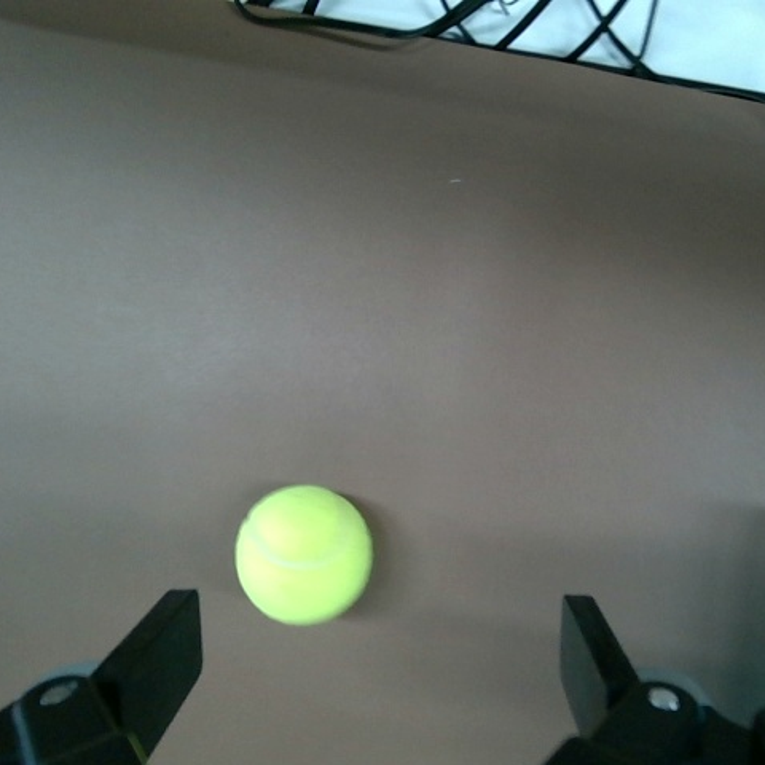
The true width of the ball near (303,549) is 0.07 meters.
